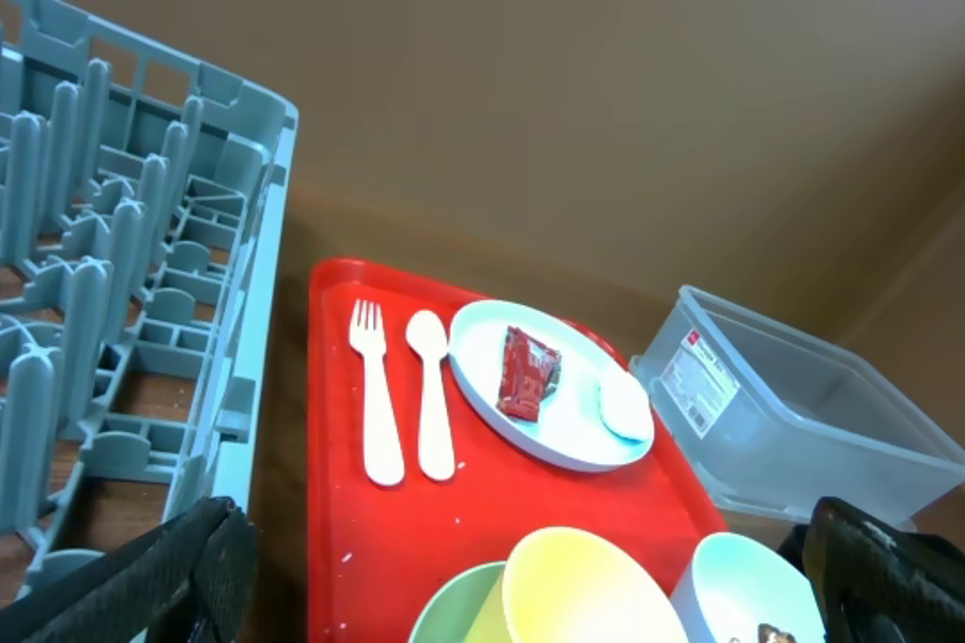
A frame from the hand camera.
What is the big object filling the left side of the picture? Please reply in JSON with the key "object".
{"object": "dish rack"}
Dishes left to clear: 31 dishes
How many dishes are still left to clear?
31 dishes
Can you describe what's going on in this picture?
A red tray holds tableware, including a white fork and spoon, a pale plate with a crumpled wrapper on it, and some colorful cups. A blue-grey dish rack stands on the left and an empty clear plastic bin sits on the right. Dark gripper fingers reach in from the bottom corners.
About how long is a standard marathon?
A marathon is about 42.2 kilometers long.
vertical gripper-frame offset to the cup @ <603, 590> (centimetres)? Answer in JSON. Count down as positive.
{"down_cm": 12.8}
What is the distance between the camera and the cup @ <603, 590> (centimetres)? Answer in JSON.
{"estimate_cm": 23.4}
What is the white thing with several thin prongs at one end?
It is a white fork.
